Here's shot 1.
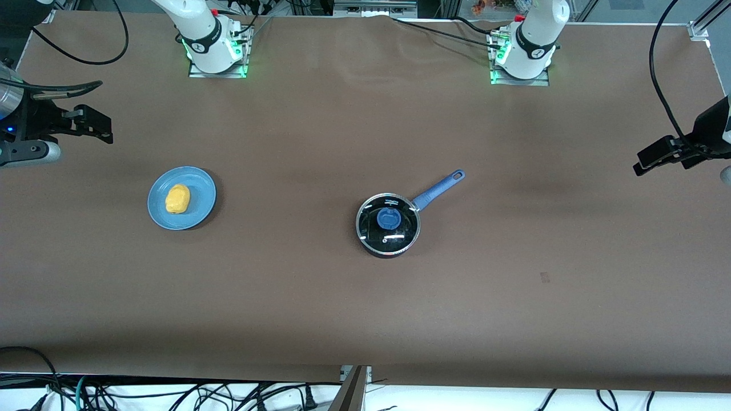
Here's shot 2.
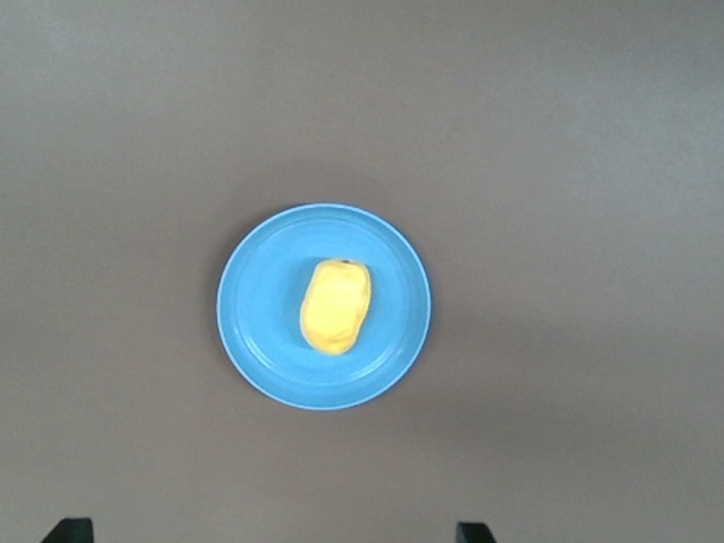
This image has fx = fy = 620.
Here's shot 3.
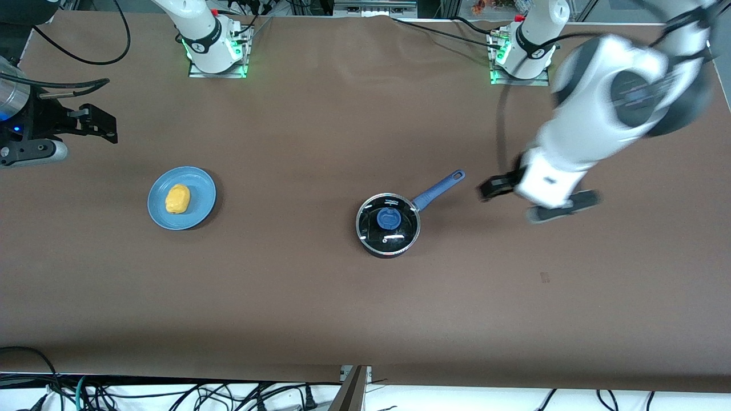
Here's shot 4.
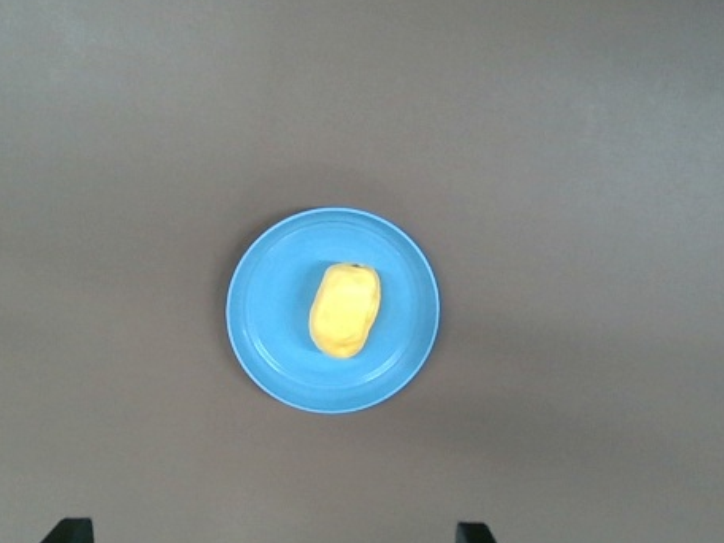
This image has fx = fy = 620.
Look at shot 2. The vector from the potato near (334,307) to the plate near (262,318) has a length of 7.8 cm.
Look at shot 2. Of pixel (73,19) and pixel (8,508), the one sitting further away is pixel (8,508).
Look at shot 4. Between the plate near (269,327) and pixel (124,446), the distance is 19.7 cm.
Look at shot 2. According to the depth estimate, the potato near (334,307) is 54.3 cm from the camera.
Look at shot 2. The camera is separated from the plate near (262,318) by 57.7 cm.
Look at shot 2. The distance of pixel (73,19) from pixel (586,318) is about 54.4 cm.
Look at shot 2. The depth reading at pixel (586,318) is 61.9 cm.
